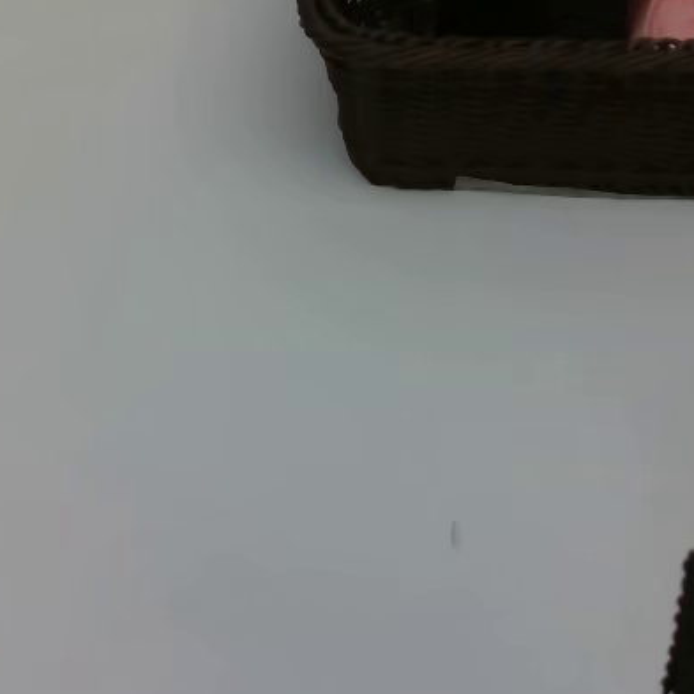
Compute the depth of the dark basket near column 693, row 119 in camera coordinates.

Approximately 48.7 cm

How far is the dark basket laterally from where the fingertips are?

Right: 17.8 cm

